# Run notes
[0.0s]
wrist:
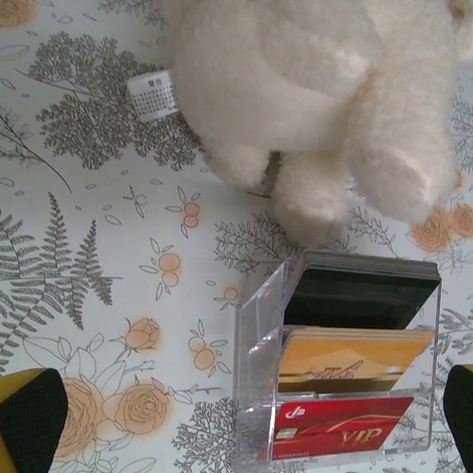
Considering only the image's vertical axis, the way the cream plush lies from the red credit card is up.
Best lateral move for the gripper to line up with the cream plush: right.
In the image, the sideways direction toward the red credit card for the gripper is right.
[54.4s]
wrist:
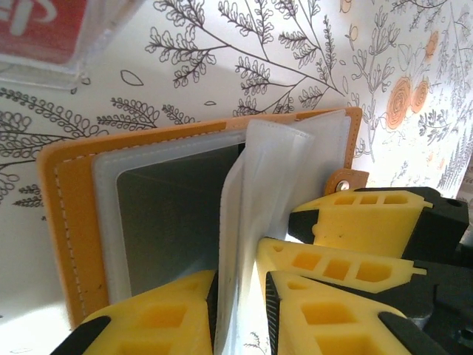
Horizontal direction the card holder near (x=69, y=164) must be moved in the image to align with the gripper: right.
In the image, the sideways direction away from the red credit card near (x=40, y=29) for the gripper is right.
